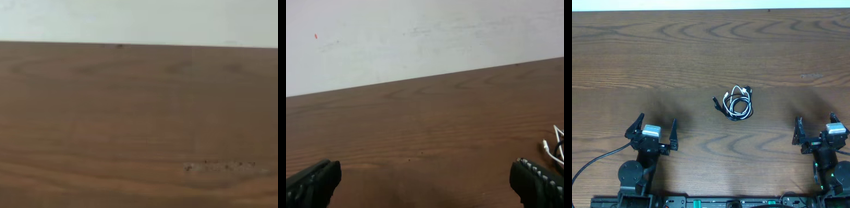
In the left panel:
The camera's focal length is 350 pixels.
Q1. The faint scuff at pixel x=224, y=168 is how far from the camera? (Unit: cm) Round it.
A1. 35cm

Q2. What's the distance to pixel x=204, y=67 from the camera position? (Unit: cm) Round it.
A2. 54cm

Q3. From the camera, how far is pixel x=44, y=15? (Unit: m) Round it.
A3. 0.59m

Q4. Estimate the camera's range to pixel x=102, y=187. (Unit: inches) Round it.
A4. 13in

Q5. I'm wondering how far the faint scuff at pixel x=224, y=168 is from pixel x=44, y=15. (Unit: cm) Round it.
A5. 41cm

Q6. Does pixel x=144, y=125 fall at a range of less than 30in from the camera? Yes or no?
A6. Yes

